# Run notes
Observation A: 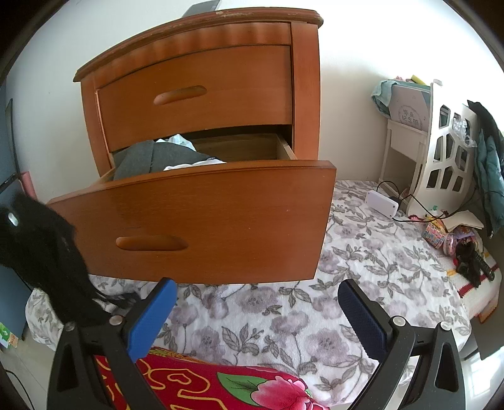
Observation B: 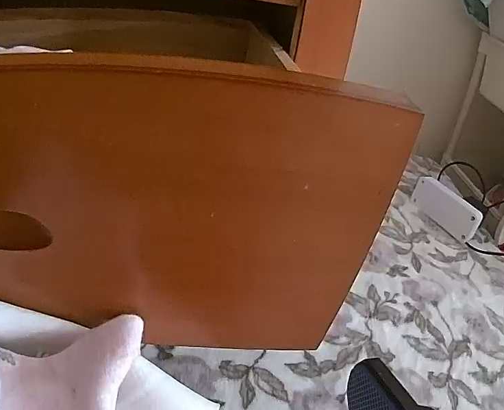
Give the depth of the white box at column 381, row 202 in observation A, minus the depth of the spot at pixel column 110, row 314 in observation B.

32.7 cm.

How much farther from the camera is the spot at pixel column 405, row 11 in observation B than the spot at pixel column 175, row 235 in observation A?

47.5 cm.

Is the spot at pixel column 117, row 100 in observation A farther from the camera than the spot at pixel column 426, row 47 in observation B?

No.

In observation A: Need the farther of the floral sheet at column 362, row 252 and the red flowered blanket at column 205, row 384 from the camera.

The floral sheet.

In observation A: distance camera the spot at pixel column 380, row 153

Approximately 66.3 cm.

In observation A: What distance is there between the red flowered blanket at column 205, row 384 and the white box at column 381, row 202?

Approximately 62.7 cm.

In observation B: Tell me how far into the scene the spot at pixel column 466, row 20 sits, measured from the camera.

Approximately 67.3 cm.

